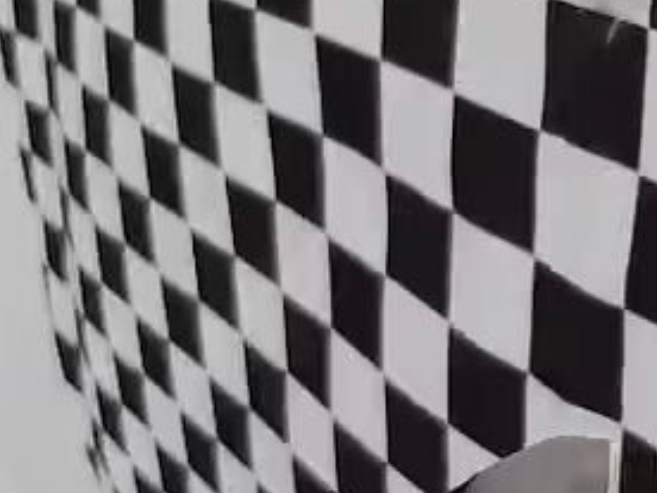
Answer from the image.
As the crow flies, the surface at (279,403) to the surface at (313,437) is 0.6 inches.
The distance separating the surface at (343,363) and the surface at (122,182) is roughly 4.0 inches.
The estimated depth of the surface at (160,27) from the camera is 11.1 inches.
